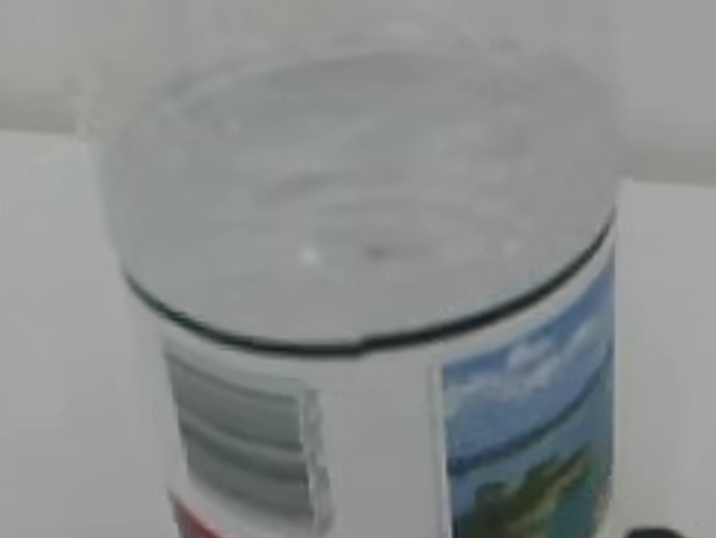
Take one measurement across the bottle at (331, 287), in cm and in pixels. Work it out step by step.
Real span ≈ 5.8 cm
Edges: (130, 289), (611, 285)
Apparent span = √((611 − 130)² + (289 − 285)²) = 481 px
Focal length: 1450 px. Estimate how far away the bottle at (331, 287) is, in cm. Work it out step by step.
Depth = focal length × real span ÷ apparent span = 1450 × 5.8 ÷ 481 = 17.5 cm
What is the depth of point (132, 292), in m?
0.177
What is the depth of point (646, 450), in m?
0.322
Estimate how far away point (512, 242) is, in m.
0.163
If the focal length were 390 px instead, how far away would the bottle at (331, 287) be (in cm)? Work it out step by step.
Depth = focal length × real span ÷ apparent span = 390 × 5.8 ÷ 481 = 4.7 cm
